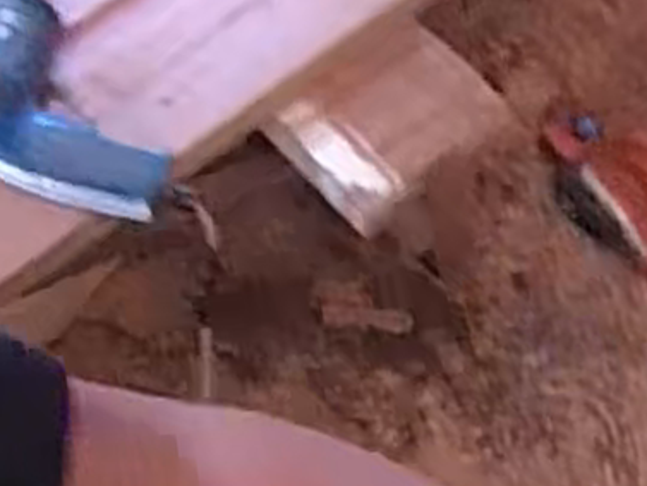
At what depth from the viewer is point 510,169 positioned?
1.812 meters

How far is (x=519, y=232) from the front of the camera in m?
1.813

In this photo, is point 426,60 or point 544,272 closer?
point 426,60

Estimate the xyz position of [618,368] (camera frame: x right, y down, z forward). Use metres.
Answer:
(0.381, 0.163, 1.791)

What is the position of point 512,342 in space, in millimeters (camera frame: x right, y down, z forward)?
(243, 129, 1769)

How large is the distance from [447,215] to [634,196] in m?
0.265

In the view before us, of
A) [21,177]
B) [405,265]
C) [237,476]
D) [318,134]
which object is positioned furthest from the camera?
[405,265]

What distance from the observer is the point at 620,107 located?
1867 millimetres

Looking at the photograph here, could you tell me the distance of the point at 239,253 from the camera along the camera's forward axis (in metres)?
1.774

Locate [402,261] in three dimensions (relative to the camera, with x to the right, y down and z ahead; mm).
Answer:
(102, 24, 1757)

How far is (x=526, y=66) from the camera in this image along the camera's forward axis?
1824 mm

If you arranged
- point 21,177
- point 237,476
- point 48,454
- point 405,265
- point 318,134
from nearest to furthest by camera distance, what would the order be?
1. point 48,454
2. point 237,476
3. point 21,177
4. point 318,134
5. point 405,265

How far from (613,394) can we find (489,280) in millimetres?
212

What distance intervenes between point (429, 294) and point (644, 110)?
0.405 metres

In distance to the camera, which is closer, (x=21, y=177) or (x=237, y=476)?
(x=237, y=476)

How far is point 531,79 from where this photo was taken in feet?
5.975

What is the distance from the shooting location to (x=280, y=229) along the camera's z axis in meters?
1.751

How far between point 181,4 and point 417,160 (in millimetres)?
205

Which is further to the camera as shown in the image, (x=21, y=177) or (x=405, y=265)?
(x=405, y=265)

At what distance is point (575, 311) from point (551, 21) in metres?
0.391

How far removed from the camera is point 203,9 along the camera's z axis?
93.0 centimetres

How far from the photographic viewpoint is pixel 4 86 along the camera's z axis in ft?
2.781

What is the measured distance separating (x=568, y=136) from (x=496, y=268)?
20.9cm
